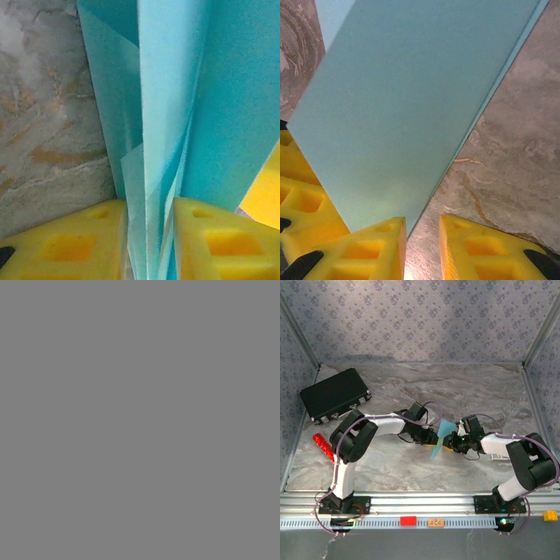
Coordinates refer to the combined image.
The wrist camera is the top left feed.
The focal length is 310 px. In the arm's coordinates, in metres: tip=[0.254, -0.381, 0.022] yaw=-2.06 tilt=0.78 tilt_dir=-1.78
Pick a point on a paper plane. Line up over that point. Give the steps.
Paper plane: at (219, 35)
Spot straight below the gripper: (148, 215)
Gap right in the picture ≈ 0.009 m
Gap up in the picture ≈ 0.053 m
Picture right, in the arm's axes = (cos(yaw), sin(yaw)) = (cos(-2.06), sin(-2.06)) = (-0.470, -0.883)
Picture up, in the arm's axes = (-sin(yaw), cos(yaw)) = (0.883, -0.470)
Move = gap right · picture right + gap up · picture up = 0.009 · (-0.470, -0.883) + 0.053 · (0.883, -0.470) = (0.043, -0.033) m
New position = tip + move = (0.254, -0.381) + (0.043, -0.033) = (0.297, -0.414) m
Length of the move = √(0.043² + (-0.033)²) = 0.054 m
Lined up before moving (within 0.02 m)? 0.054 ≥ 0.02, so no
